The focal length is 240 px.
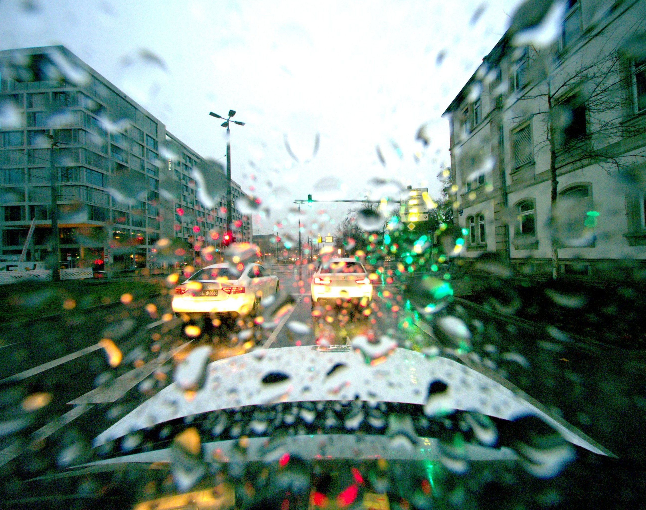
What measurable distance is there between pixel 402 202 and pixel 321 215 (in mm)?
53542

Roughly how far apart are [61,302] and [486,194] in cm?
2064

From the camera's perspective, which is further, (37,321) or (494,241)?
(494,241)

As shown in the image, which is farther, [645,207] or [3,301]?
[3,301]

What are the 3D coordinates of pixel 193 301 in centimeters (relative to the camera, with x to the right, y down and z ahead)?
(-289, 101, 520)

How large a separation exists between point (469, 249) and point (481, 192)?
3875 mm

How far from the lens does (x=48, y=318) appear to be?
6.04m

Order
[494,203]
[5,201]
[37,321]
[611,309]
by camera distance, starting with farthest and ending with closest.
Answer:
[5,201] → [494,203] → [37,321] → [611,309]

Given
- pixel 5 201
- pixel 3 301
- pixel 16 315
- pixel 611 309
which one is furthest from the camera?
pixel 5 201

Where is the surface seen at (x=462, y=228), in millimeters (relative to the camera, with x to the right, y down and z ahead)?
(9740, -1806, 17451)

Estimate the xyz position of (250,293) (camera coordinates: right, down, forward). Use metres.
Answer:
(-1.75, 0.90, 5.49)

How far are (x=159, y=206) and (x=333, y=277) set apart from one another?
65649 mm

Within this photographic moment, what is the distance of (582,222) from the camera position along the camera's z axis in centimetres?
896

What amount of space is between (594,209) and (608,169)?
4.49ft

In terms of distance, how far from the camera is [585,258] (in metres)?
9.18

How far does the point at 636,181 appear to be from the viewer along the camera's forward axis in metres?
7.70

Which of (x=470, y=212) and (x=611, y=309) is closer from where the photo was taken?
(x=611, y=309)

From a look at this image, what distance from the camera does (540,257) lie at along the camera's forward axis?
1113 cm

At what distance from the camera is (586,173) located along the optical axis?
9.05m

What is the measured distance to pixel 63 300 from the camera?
30.1 ft

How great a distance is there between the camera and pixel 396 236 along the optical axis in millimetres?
16622

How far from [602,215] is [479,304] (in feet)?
20.9

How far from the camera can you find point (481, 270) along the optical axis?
1522 cm
